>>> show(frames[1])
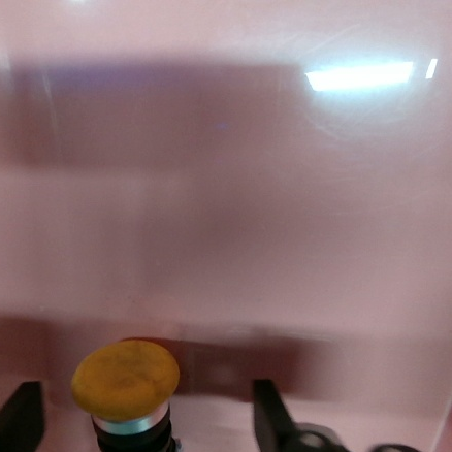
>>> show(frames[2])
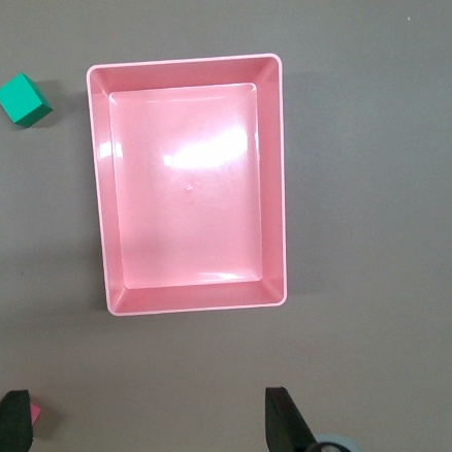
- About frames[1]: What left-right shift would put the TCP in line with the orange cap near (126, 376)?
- Left: 7mm.
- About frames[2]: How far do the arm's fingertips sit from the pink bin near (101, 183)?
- 397mm.
